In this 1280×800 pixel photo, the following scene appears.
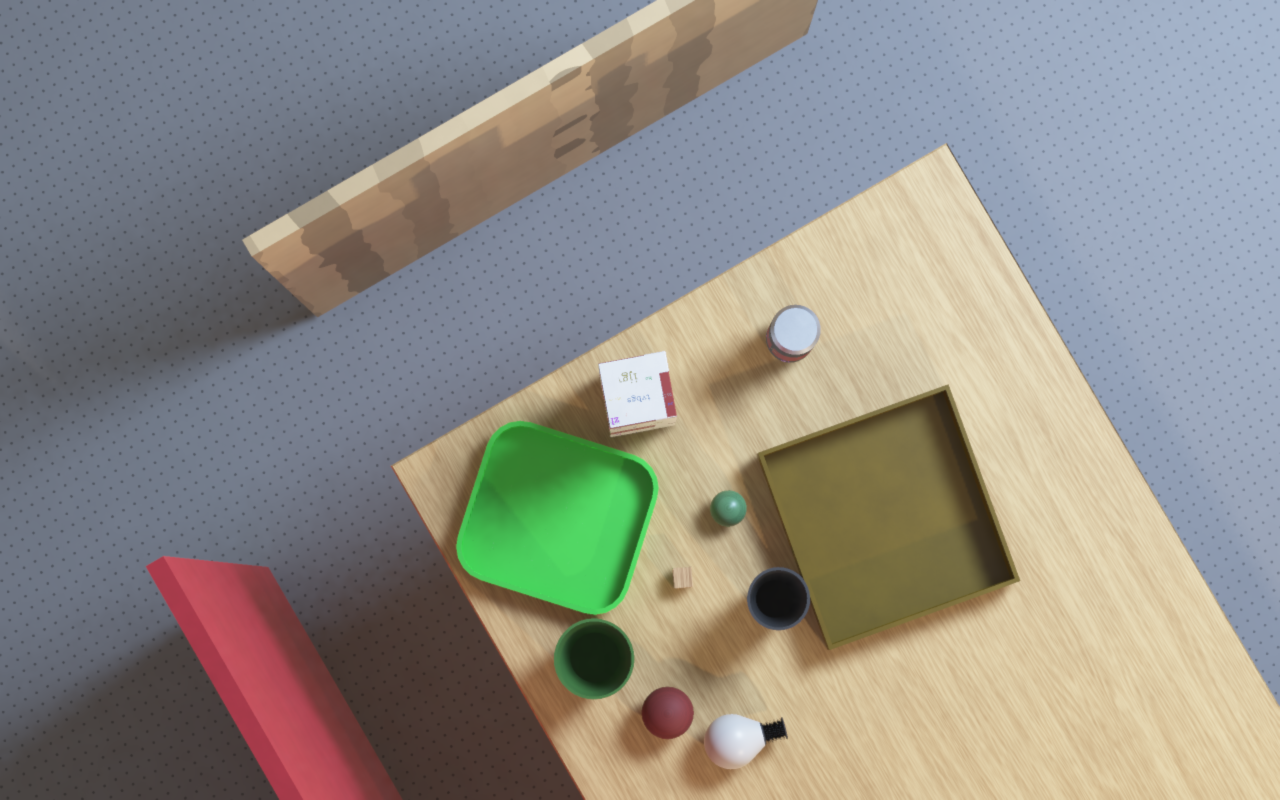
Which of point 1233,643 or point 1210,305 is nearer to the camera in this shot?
point 1233,643

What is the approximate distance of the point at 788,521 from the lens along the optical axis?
3.91m

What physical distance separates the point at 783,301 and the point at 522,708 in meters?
0.86

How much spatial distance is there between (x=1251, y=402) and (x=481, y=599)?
1186 millimetres

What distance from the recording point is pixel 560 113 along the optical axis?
4.04m

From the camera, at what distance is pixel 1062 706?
390.6 cm

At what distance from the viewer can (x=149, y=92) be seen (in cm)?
460.1

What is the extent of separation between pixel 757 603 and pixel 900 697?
18.6 centimetres

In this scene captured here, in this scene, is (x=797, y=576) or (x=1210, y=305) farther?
(x=1210, y=305)

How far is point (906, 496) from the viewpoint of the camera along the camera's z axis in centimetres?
391.5

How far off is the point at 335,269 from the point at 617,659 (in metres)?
0.65

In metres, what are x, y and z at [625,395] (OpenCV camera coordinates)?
(-0.015, -0.005, 3.732)

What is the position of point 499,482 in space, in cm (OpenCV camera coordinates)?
(-15.3, 9.0, 391.5)

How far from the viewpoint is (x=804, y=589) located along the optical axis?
381.4cm

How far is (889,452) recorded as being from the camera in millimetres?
3918

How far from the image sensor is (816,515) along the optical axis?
3914 millimetres
